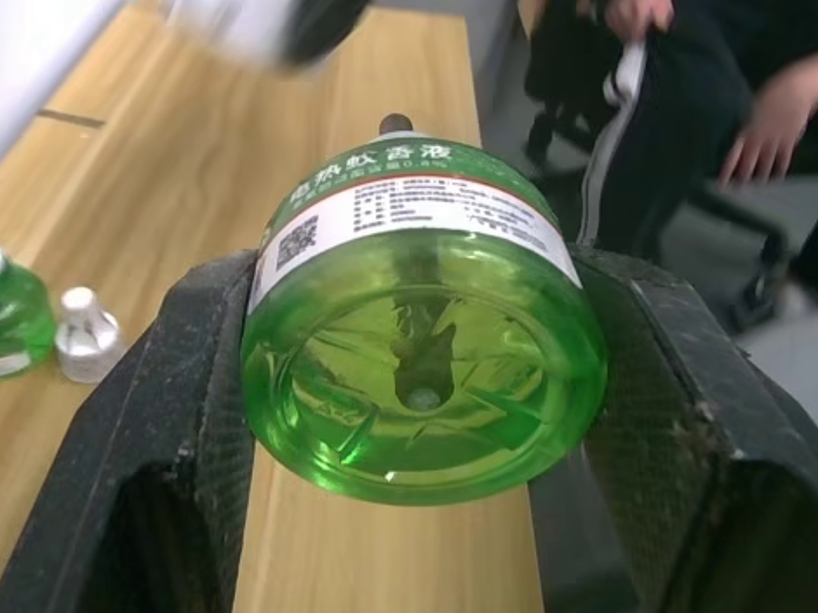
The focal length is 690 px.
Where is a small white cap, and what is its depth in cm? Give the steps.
Position in the image: (86, 335)
Opposite edges: (54, 344), (119, 326)
Apparent span = √((119 − 54)² + (344 − 326)²) = 67 px
True span ≈ 2.7 cm
Distance = focal length × true span / apparent span = 690 × 2.7 / 67 = 27.8 cm
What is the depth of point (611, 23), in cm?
90.3
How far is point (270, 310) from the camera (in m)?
0.075
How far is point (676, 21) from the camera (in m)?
0.881
